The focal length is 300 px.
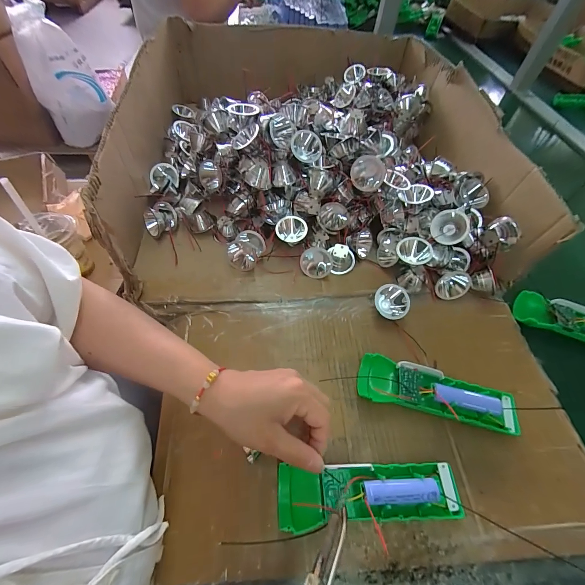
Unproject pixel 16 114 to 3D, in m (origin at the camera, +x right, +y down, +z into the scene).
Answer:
(-0.972, -0.628, 1.005)

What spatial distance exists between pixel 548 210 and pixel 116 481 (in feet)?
1.562

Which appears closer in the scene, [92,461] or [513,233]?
[92,461]

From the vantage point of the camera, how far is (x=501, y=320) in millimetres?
378

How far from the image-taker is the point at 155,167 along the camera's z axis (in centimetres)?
42.9

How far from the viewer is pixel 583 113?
0.642 meters

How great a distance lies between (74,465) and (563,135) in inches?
36.25

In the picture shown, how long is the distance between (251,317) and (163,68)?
1.408ft

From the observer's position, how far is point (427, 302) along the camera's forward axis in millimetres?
392

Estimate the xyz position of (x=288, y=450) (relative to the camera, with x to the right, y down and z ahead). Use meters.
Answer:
(-0.003, 0.127, 0.242)

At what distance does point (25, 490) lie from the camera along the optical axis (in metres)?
0.150

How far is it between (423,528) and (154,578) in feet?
0.762

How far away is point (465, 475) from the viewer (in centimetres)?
29.0

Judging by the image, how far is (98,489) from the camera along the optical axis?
0.593ft

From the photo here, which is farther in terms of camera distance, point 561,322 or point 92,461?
point 561,322

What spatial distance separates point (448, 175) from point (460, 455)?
35.9 centimetres

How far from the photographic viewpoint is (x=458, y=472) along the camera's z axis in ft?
0.955

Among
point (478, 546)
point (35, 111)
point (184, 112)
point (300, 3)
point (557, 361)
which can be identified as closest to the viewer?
point (478, 546)

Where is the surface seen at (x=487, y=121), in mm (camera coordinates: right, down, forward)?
(267, -235, 405)

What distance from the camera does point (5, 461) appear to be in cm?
14.7

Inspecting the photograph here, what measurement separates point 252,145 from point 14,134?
1258mm

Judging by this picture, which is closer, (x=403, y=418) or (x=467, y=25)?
(x=403, y=418)

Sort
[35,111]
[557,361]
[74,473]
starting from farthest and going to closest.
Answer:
1. [35,111]
2. [557,361]
3. [74,473]
